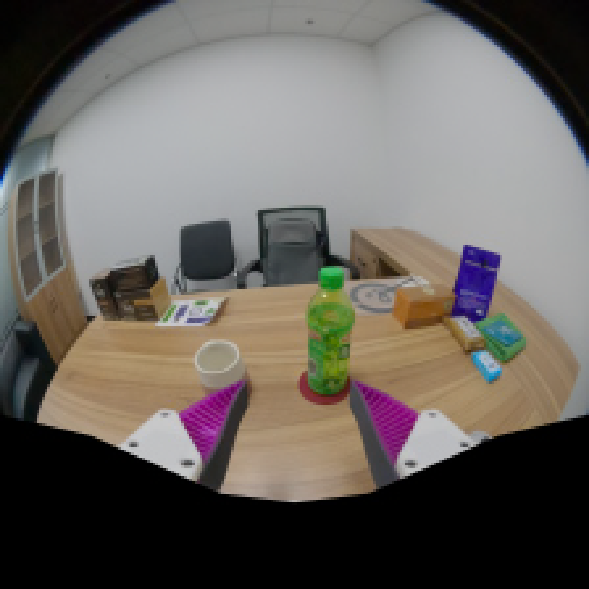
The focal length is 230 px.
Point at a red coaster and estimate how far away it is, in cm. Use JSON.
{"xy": [322, 400], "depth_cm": 32.9}
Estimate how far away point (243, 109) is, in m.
1.19
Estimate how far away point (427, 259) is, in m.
0.90
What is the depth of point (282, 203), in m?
1.55
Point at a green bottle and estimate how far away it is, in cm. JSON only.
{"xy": [329, 335], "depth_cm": 28.7}
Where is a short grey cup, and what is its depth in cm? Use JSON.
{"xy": [216, 361], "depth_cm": 36.1}
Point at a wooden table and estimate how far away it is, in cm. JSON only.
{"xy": [159, 364], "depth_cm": 40.0}
